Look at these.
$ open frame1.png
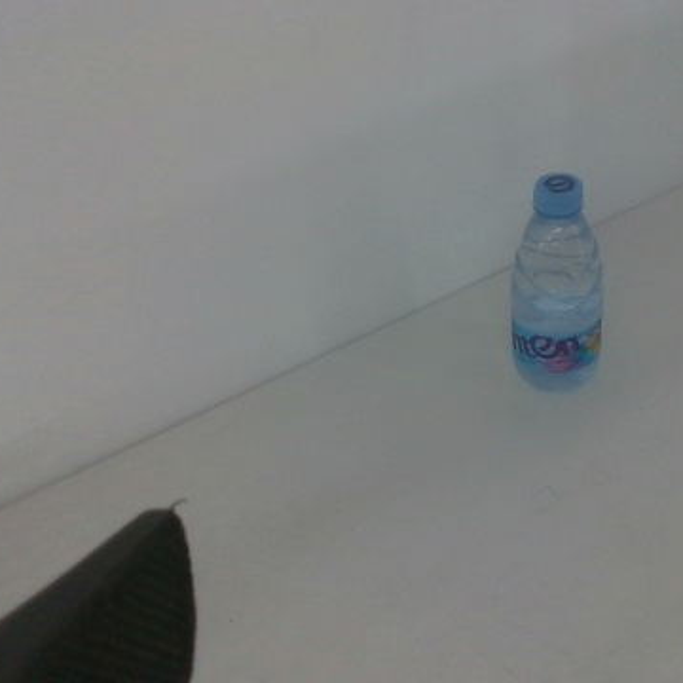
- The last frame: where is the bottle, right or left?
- Right
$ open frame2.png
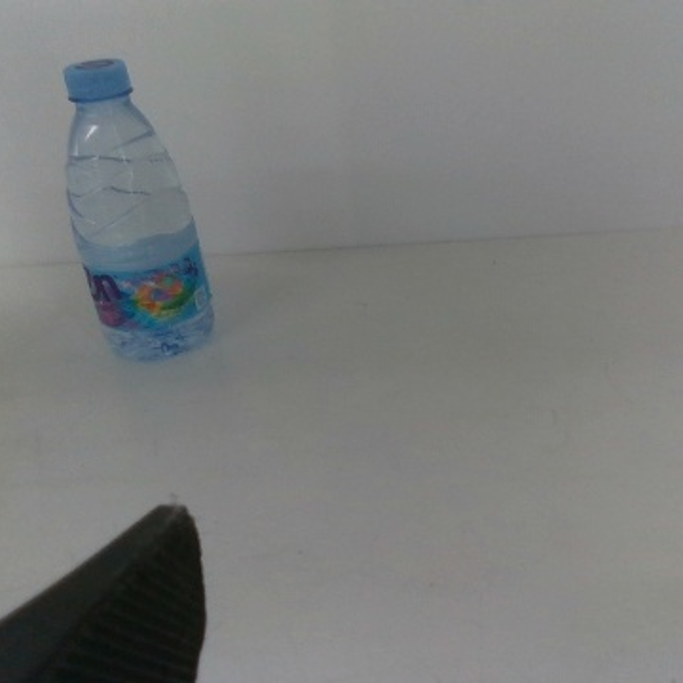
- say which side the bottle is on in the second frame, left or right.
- Left
